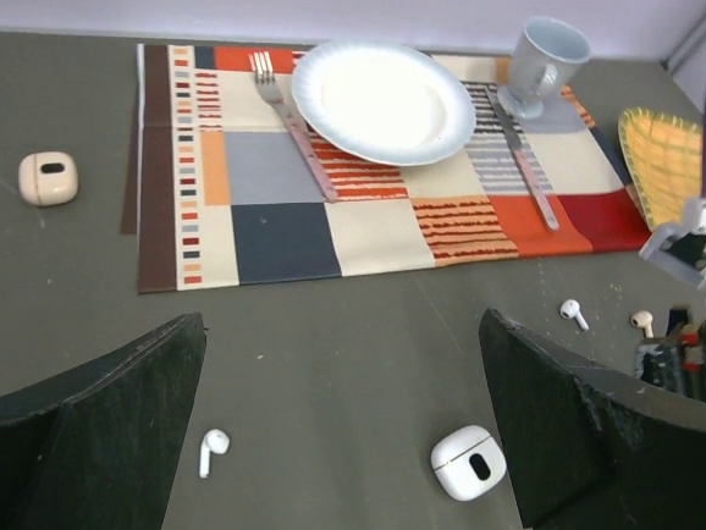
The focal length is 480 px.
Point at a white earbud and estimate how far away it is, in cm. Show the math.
Position in the image: (215, 443)
Edge pixels: (199, 465), (223, 433)
Apparent span = sqrt((223 - 199)**2 + (465 - 433)**2) = 40 px
True span ~ 2.7 cm
Depth = focal length * true span / apparent span = 480 * 2.7 / 40 = 32.4 cm
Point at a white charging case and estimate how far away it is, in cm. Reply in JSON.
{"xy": [468, 459], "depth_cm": 34.6}
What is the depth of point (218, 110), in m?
0.520
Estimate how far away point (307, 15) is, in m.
0.622
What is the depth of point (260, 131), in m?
0.515
